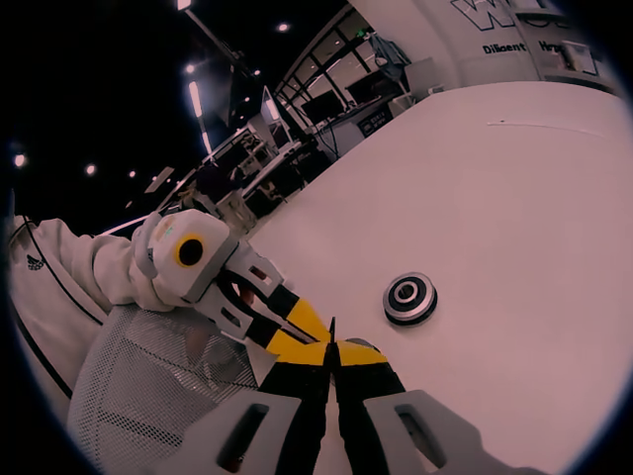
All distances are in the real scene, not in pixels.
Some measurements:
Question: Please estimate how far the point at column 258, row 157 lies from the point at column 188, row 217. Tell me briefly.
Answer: 405.4 centimetres or so.

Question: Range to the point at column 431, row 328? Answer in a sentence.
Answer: I'd say 13.1 centimetres.

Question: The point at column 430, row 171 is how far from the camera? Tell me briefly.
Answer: 28.1 centimetres from the camera.

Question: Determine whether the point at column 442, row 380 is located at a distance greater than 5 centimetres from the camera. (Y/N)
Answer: Y.

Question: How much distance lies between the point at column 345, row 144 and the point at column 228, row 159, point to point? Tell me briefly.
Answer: Roughly 232.7 centimetres.

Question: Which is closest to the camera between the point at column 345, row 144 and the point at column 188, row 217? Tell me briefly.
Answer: Looks like the point at column 188, row 217.

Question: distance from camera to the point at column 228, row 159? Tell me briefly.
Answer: Looks like 328.2 centimetres.

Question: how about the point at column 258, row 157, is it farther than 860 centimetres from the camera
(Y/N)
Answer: N.

